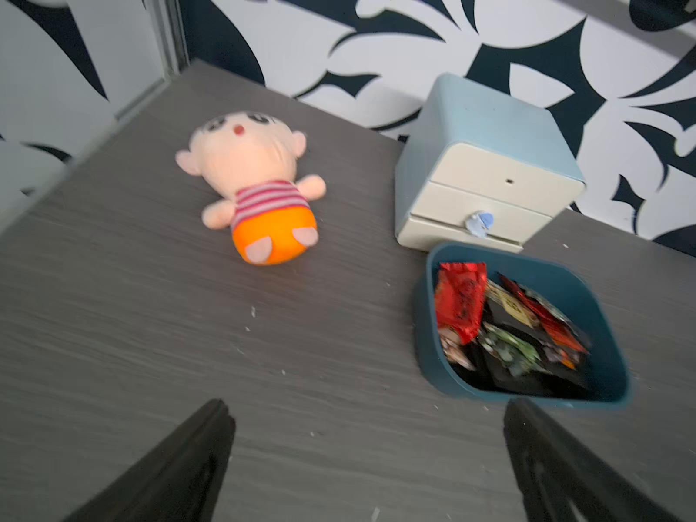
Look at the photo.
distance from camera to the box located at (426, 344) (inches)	11.9
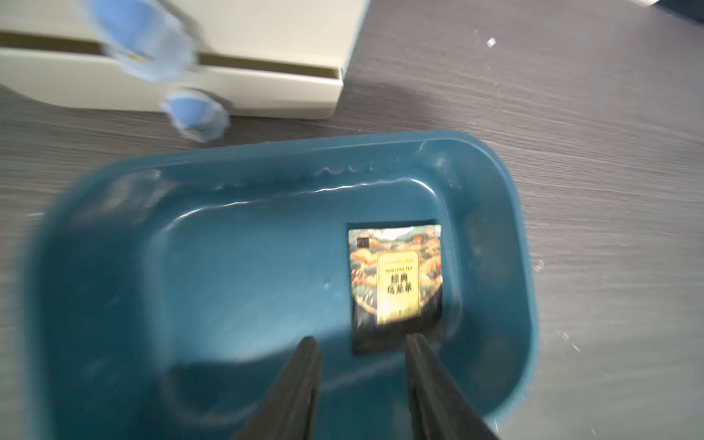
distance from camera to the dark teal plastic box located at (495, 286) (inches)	7.1
